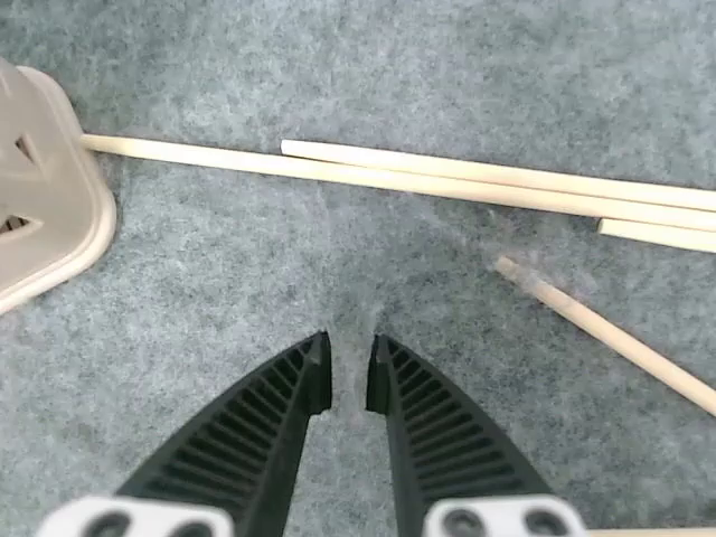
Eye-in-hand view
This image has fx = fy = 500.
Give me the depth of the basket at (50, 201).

Approximately 13.3 cm.

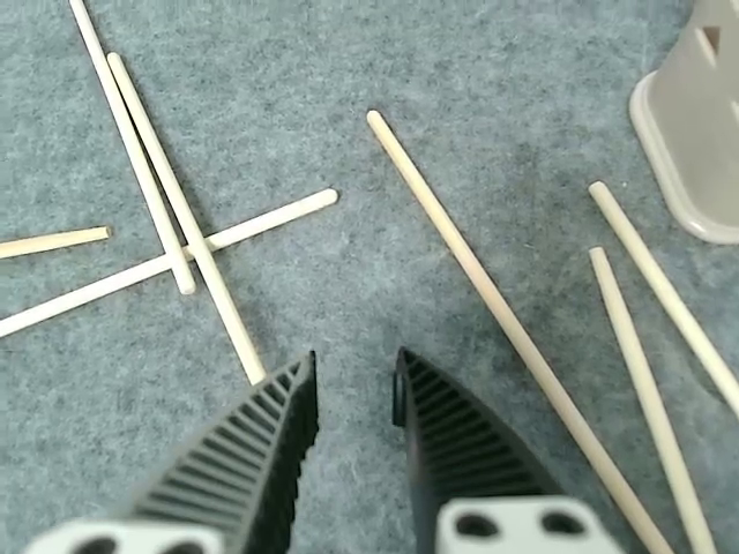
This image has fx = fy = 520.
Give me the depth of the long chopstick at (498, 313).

Approximately 16.9 cm.

